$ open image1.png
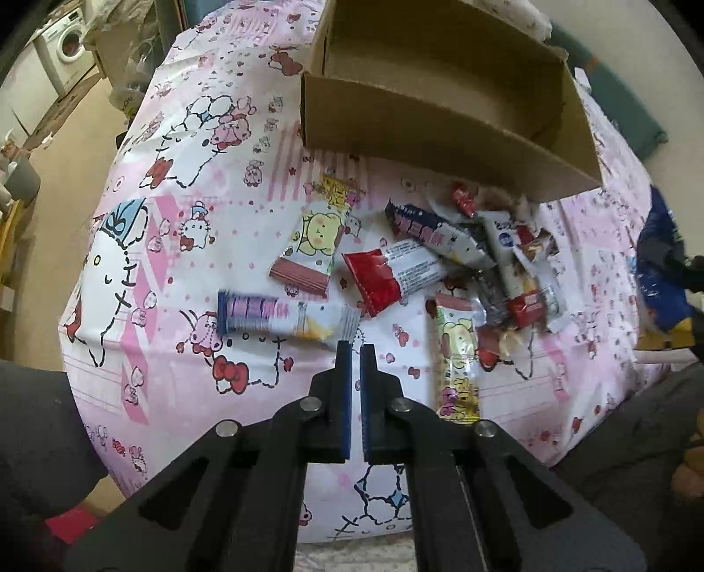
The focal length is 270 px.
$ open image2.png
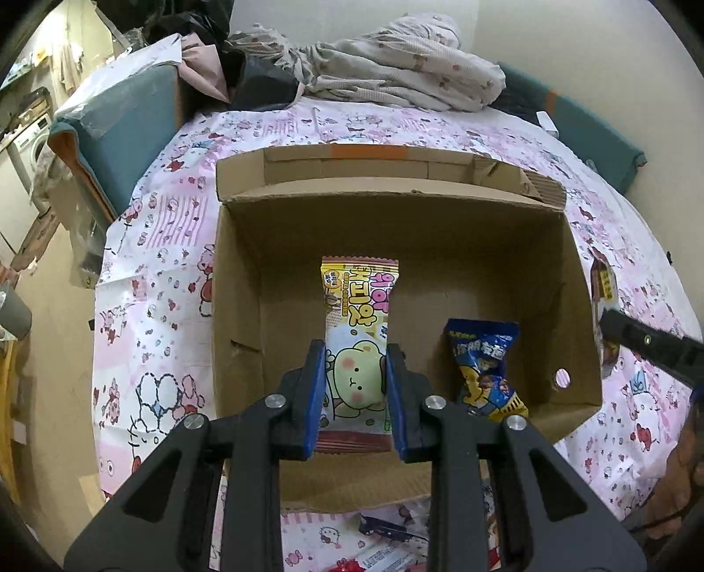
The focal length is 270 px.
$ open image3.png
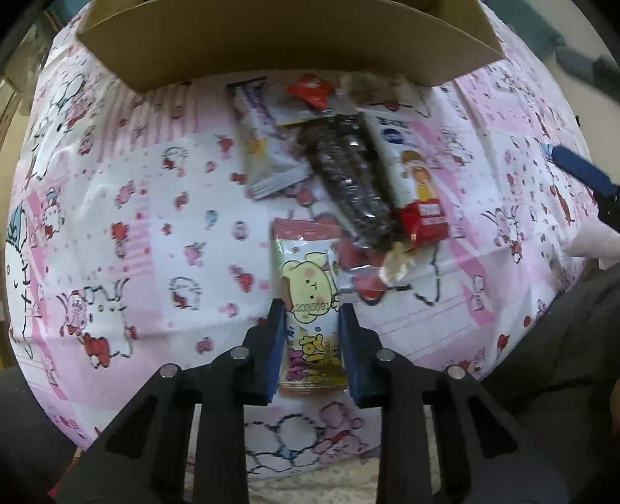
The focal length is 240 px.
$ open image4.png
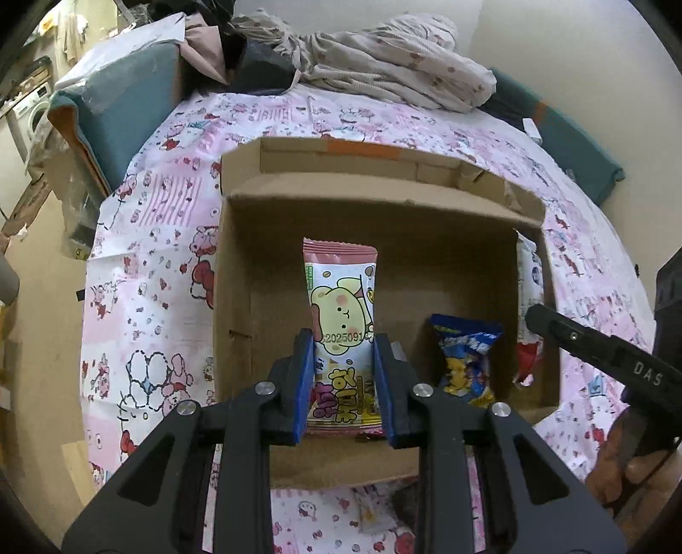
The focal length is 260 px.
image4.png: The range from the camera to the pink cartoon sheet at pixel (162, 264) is 268 millimeters.
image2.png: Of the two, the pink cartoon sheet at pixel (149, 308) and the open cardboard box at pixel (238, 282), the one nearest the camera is the open cardboard box.
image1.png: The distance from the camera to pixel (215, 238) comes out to 173 millimeters.
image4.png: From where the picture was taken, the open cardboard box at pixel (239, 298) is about 189 millimeters away.
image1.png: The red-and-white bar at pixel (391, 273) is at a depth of 176 millimeters.
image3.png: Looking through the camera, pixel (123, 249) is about 109 millimeters away.
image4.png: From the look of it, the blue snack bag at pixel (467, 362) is 212 millimeters from the camera.
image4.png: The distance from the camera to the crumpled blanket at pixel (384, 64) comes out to 664 millimeters.
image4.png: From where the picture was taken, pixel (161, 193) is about 326 millimeters away.
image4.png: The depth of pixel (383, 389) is 84 millimeters.
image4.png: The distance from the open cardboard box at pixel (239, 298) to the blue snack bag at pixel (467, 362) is 205 millimeters.
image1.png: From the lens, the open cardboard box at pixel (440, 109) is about 141 millimeters away.
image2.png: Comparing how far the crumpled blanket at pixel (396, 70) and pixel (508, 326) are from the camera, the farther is the crumpled blanket at pixel (396, 70).
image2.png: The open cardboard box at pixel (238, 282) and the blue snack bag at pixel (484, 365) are 199 millimeters apart.
